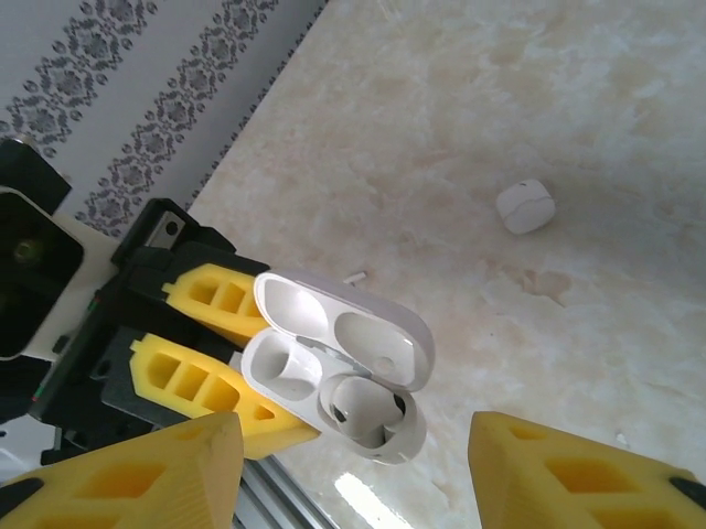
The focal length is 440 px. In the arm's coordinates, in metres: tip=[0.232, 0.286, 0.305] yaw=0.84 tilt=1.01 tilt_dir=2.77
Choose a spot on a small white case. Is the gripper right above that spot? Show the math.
Small white case: at (344, 347)
Where the gripper would land: (401, 440)
Error right in the image ≈ -0.011 m
Error up in the image ≈ 0.024 m
Image right, in the arm's axes = (cos(yaw), sin(yaw)) = (cos(0.84), sin(0.84)) = (0.667, 0.745)
Image up, in the arm's axes = (-sin(yaw), cos(yaw)) = (-0.745, 0.667)
Move = error right * image right + error up * image up = -0.011 * (0.667, 0.745) + 0.024 * (-0.745, 0.667) = (-0.025, 0.008) m
New position = tip + move = (0.232, 0.286) + (-0.025, 0.008) = (0.207, 0.294) m
Distance to move = sqrt((-0.025)^2 + 0.008^2) = 0.026 m
Lined up (within 0.02 m)? 0.026 >= 0.02, so no
